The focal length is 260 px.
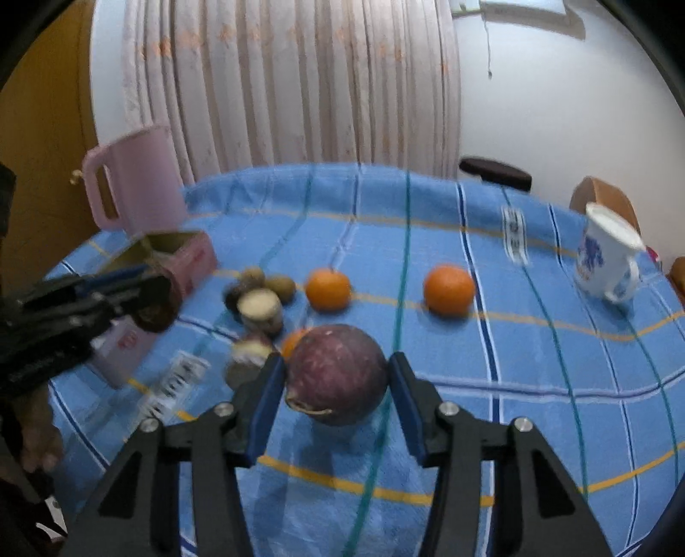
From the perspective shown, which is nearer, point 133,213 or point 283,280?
point 283,280

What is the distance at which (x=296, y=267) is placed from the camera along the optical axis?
280 mm

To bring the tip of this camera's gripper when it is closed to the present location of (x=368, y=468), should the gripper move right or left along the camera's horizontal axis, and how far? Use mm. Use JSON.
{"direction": "right", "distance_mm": 18}

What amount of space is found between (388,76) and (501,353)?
5.799 feet

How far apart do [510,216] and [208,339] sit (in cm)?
38.9

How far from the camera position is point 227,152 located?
0.96 meters

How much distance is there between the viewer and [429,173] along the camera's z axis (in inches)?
75.76

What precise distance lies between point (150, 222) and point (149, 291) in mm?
369

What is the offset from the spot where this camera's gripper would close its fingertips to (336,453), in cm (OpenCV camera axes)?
(0.0, 5.5, 0.1)

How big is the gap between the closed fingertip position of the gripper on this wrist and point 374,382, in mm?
30

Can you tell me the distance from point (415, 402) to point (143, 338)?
0.756 ft

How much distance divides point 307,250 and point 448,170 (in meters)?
2.31

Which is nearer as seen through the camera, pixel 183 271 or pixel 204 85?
pixel 183 271

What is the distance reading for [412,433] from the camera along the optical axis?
0.07 metres

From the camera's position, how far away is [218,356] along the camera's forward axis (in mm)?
190

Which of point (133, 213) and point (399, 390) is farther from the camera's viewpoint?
point (133, 213)

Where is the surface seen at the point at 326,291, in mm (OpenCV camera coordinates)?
(-6, -1, 214)

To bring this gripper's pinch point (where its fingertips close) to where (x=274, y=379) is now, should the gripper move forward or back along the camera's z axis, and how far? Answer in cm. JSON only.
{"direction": "back", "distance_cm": 3.3}

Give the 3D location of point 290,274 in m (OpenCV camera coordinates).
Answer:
(-0.046, -0.020, 0.272)

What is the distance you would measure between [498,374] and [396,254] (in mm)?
174

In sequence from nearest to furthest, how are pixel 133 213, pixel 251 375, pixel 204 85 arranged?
pixel 251 375, pixel 133 213, pixel 204 85

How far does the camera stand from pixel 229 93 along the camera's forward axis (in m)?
0.78

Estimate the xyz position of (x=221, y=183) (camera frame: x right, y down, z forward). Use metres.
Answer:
(-0.220, -0.215, 0.447)

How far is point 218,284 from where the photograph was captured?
10.52 inches

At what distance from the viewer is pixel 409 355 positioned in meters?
0.18

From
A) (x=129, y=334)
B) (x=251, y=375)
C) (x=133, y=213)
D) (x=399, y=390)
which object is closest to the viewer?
(x=399, y=390)

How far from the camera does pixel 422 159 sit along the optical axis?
71.30 inches
